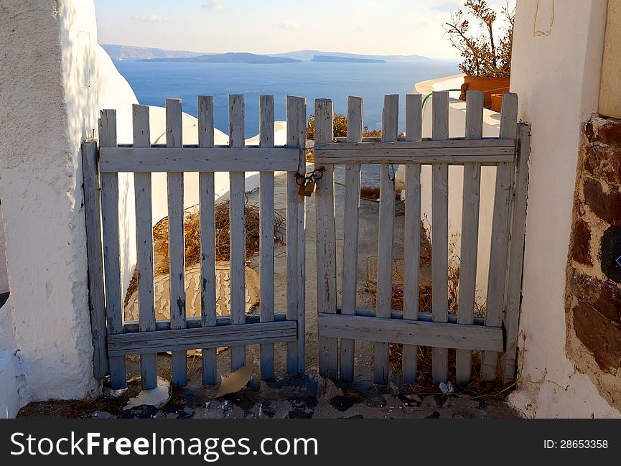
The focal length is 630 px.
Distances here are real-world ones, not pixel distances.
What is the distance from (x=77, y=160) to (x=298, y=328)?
1423 mm

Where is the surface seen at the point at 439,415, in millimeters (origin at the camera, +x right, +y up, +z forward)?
(647, -919, 3166)

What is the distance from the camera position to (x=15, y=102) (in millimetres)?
2788

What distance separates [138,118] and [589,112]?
204 centimetres

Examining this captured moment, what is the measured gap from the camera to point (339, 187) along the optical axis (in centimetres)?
827

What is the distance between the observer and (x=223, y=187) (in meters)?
7.16

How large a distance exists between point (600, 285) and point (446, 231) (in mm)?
880

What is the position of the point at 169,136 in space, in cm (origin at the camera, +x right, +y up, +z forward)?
(-69, 48, 309)

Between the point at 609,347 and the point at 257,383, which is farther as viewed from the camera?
the point at 257,383

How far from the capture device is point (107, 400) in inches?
128

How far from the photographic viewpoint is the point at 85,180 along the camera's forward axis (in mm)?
3020

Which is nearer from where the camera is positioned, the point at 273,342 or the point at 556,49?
the point at 556,49

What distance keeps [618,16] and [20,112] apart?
2.50 m

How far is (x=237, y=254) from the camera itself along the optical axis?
330 centimetres

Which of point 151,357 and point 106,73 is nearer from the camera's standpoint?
point 151,357

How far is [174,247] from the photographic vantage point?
10.6 feet

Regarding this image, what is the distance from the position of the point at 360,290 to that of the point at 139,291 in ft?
6.64

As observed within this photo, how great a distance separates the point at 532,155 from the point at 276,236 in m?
3.33

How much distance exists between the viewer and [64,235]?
294cm

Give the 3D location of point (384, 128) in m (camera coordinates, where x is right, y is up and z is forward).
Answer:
(0.37, 0.53, 3.16)
